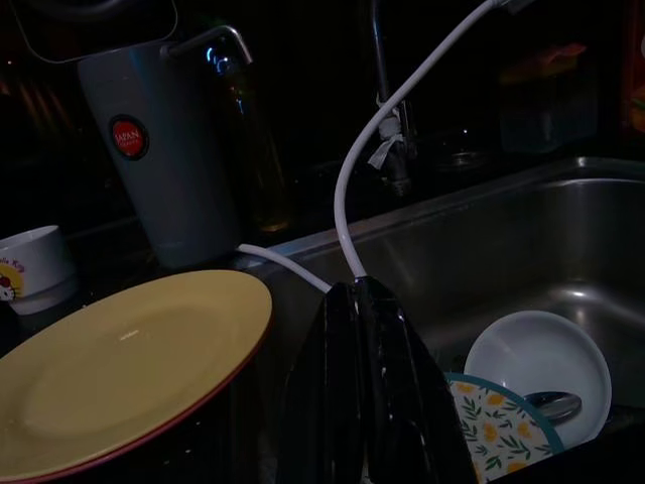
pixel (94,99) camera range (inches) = 17.0
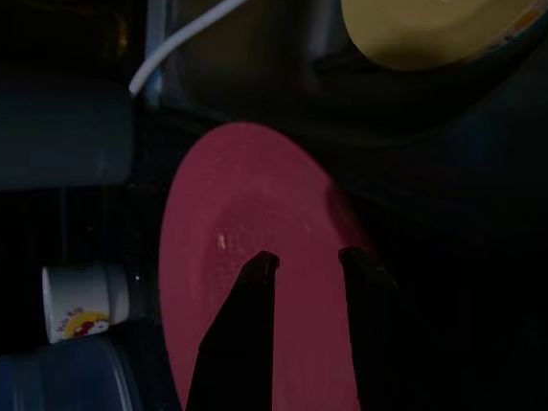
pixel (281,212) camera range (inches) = 7.7
